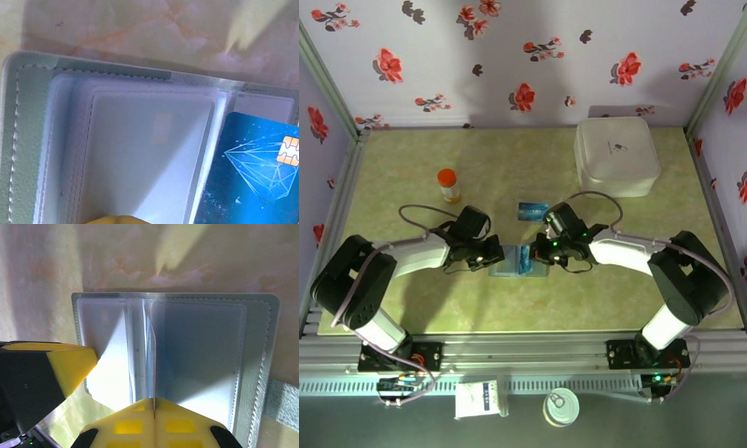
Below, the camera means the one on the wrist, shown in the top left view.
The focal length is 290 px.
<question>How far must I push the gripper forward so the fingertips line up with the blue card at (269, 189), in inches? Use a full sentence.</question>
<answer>The forward distance from the fingertips along the tool axis to the blue card at (269, 189) is 1.0 in.</answer>
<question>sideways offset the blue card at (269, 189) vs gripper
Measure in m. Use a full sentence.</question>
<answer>In the left-right direction, the blue card at (269, 189) is displaced from the claw by 0.064 m right.</answer>
